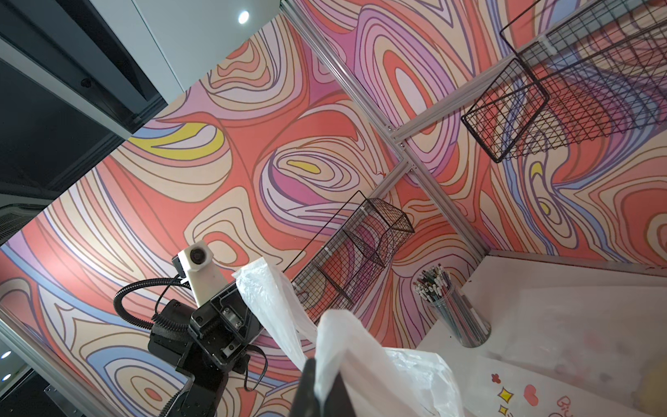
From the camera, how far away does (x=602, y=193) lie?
0.55 metres

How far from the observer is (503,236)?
2.735 ft

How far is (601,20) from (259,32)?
0.75 m

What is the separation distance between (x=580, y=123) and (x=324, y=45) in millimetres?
645

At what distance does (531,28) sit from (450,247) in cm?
60.6

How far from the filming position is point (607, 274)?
23.45 inches

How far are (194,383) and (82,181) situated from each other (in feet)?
1.98

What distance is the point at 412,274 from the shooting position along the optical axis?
88.5cm

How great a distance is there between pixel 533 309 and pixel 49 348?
1.11 metres

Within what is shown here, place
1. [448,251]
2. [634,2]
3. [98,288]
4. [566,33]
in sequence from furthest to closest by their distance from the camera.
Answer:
[448,251], [98,288], [566,33], [634,2]

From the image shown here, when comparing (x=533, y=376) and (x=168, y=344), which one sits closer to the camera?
(x=168, y=344)

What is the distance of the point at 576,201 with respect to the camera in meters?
0.60

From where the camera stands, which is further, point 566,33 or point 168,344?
point 566,33

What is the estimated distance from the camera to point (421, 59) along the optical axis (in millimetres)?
644

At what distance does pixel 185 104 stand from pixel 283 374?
2.461 ft

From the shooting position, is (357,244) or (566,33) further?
(357,244)

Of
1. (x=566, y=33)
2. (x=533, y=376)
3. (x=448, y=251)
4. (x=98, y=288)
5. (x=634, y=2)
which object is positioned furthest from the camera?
(x=448, y=251)

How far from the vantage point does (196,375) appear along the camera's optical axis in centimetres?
36.7

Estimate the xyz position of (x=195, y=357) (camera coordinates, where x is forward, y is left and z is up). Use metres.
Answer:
(0.366, 0.191, -0.191)

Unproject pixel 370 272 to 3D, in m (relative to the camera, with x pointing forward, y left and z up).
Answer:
(0.841, -0.109, -0.181)

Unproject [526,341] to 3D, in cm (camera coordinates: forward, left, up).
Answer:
(58.4, -39.6, -25.6)

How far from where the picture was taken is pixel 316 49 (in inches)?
33.07

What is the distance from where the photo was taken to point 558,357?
52.4 centimetres
